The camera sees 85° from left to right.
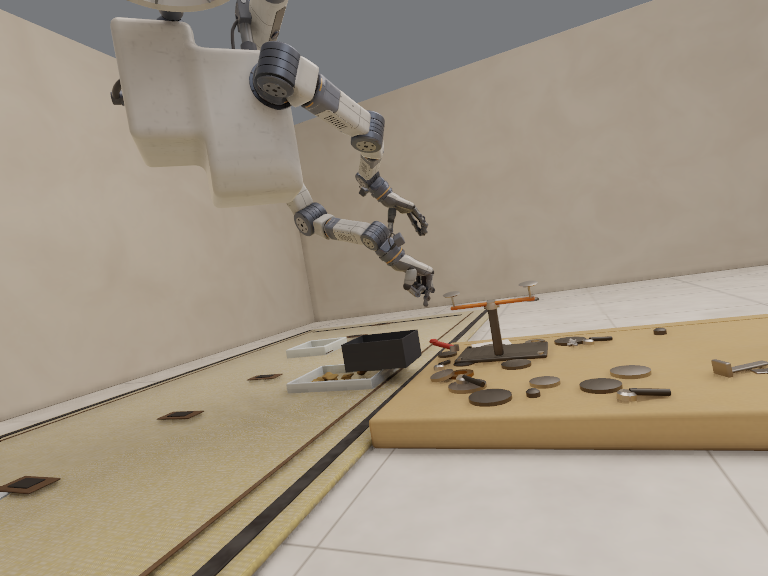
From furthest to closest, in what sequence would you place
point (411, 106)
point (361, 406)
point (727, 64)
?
point (411, 106) → point (727, 64) → point (361, 406)

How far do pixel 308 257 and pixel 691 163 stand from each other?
9.743 ft

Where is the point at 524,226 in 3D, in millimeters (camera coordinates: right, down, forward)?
(1050, -460, 3147)

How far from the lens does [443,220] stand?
3.372 metres

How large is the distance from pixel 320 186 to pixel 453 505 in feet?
11.352

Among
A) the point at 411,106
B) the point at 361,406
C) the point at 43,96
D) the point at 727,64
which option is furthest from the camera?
the point at 411,106

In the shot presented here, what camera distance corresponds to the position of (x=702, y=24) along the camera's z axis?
2641 millimetres

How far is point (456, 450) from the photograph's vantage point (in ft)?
2.492

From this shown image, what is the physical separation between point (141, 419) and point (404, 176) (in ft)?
8.831

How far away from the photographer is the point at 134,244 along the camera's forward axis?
234.3 cm

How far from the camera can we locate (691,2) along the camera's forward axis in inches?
104.40

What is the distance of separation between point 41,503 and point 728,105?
3687mm

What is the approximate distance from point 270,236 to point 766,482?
3341 mm

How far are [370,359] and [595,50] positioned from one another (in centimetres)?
286.2

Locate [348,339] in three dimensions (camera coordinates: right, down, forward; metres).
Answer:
(-0.195, 0.283, 2.311)

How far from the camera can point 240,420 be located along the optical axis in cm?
112.0

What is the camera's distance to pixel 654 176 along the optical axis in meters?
2.811

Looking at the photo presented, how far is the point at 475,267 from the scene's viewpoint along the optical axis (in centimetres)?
331.1

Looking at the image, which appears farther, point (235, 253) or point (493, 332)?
point (235, 253)

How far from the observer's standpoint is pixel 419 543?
520 mm

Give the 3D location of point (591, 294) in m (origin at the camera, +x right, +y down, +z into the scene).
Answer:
(1.290, 0.040, 2.617)

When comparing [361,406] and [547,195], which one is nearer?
[361,406]

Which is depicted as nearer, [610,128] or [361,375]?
[361,375]
